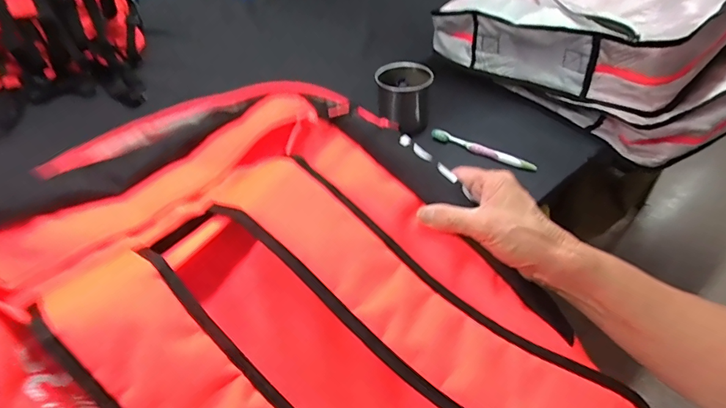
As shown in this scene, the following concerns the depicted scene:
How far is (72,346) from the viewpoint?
10.27 inches

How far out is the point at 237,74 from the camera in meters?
1.435

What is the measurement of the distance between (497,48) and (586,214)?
2.070 feet

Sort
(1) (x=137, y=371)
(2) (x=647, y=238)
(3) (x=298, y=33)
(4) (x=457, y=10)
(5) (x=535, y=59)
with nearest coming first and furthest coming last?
(1) (x=137, y=371) < (5) (x=535, y=59) < (4) (x=457, y=10) < (3) (x=298, y=33) < (2) (x=647, y=238)

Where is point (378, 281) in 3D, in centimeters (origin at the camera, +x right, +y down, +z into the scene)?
(1.3, 6.3, 34.7)

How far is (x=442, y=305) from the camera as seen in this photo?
0.344m

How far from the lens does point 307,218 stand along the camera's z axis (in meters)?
0.365

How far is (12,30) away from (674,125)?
1.255 metres

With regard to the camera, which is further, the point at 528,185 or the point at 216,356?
the point at 528,185

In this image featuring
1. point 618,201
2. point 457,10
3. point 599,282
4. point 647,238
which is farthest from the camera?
point 647,238

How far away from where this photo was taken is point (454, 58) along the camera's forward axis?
92.5 centimetres

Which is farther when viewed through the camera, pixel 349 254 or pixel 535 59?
pixel 535 59

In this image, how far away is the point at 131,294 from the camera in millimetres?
282

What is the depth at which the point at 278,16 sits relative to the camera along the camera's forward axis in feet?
4.332

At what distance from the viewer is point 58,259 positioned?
318mm

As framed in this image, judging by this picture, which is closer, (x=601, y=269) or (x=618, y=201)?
(x=601, y=269)

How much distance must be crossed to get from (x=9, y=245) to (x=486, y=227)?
0.360 meters

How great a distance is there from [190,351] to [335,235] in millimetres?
138

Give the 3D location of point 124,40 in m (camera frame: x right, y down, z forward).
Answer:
(-0.579, -0.397, 1.037)

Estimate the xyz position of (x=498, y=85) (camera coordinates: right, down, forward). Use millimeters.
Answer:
(281, -245, 882)

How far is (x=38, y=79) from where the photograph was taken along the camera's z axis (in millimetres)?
972

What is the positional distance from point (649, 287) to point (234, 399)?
0.327 m

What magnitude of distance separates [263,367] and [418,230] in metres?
0.174
